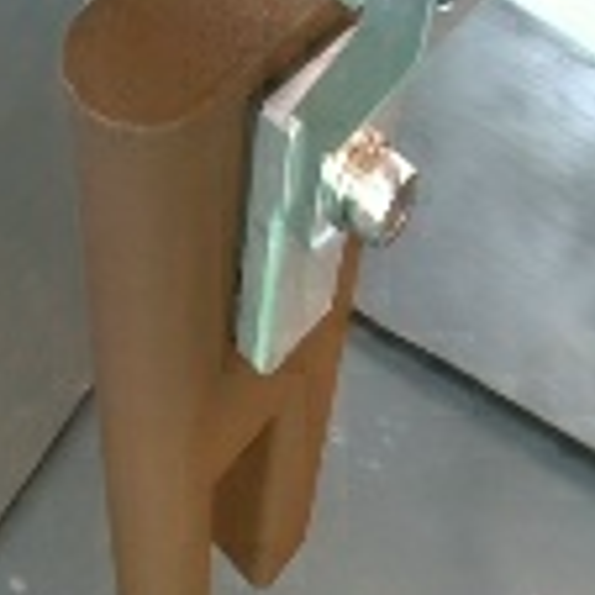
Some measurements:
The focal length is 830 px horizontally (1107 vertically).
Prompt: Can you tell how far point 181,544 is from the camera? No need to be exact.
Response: Maybe 0.20 m.

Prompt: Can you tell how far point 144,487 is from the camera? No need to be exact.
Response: Maybe 0.18 m.

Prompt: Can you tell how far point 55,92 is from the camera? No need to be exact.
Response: Maybe 0.39 m.

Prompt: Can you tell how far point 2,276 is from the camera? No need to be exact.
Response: Maybe 0.36 m.

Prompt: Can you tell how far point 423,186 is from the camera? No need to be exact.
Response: Maybe 0.43 m.

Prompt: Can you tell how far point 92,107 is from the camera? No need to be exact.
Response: Maybe 0.13 m.

